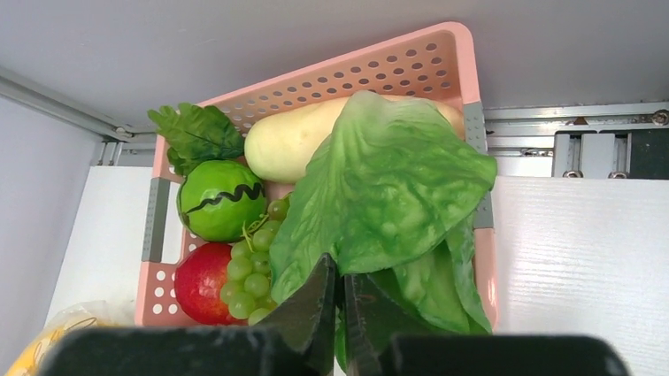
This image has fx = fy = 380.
[request] Zoomed in at the bottom of this image and scrolling up, which of the green round fruit at [220, 199] or the red apple comes into view first?
[reply] the red apple
[request] After a pan to centre the red apple that stops halfway, on which side of centre does the red apple remain, left or right?
[reply] left
